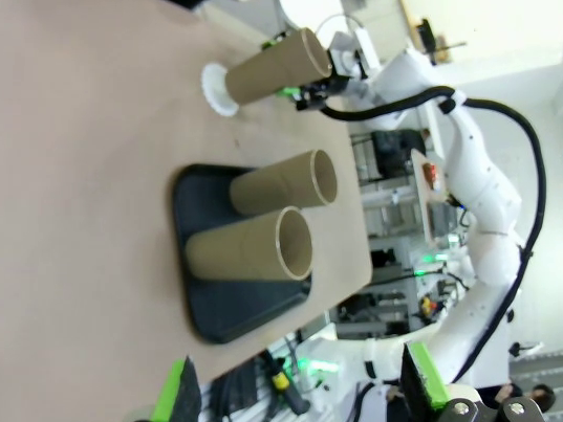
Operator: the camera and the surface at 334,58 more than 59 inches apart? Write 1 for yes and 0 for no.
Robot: 0
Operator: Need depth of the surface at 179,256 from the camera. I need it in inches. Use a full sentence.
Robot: From the lens, the surface at 179,256 is about 19.6 inches away.
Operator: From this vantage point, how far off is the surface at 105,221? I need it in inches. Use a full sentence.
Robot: The surface at 105,221 has a depth from the camera of 16.0 inches.
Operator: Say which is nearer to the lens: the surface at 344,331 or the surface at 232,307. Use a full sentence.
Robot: The surface at 344,331 and the surface at 232,307 differ in depth, and the closer of them is the surface at 232,307.
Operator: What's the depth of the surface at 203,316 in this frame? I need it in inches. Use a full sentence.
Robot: From where the picture was taken, the surface at 203,316 is about 20.2 inches away.
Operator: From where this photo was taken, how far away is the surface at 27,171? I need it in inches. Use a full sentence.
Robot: In camera coordinates, the surface at 27,171 has a depth of 13.0 inches.
